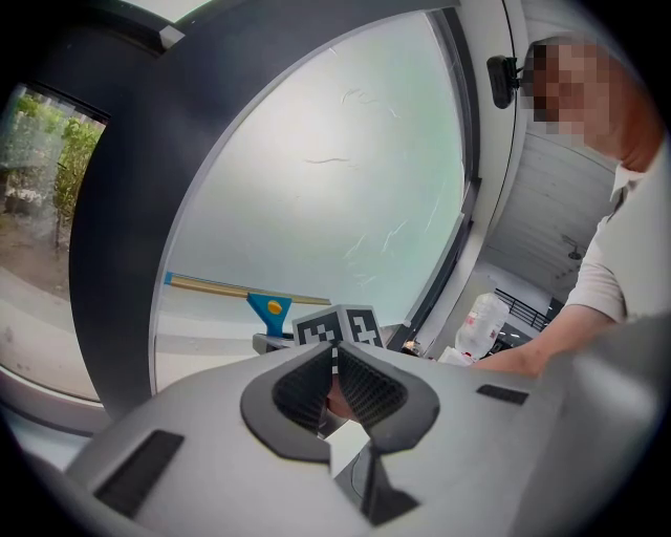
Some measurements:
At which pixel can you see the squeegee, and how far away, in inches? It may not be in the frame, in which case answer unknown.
(263, 305), 10.1 inches

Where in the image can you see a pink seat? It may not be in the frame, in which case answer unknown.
unknown

